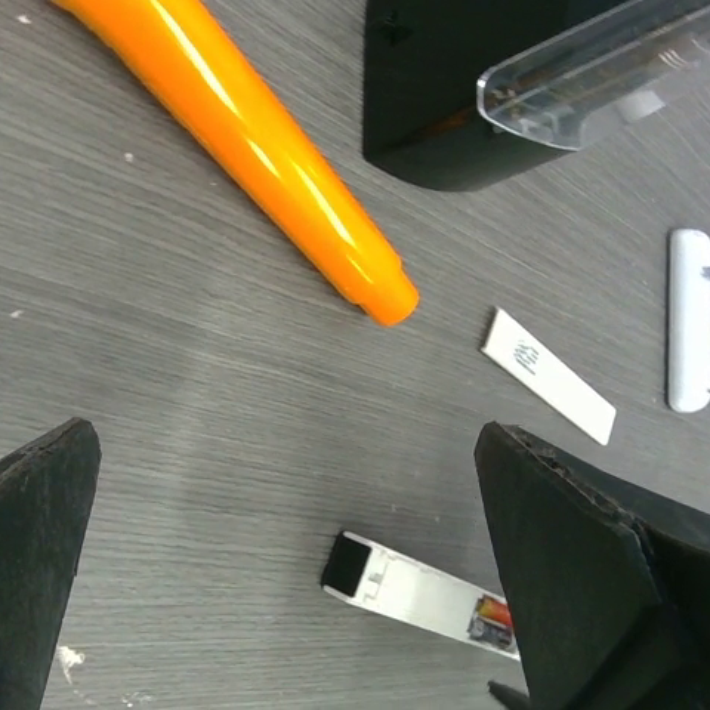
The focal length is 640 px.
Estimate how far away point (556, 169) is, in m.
0.41
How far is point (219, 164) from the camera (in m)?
0.27
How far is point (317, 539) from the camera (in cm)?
30.1
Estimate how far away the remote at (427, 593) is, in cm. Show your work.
True size ≈ 2.8 cm
Edge pixels: (416, 625), (437, 570)
Size in pixels = √((437 - 416)² + (625 - 570)²) = 59 px
Depth = focal length × true size / size in pixels = 640 × 2.8 / 59 = 30.4 cm
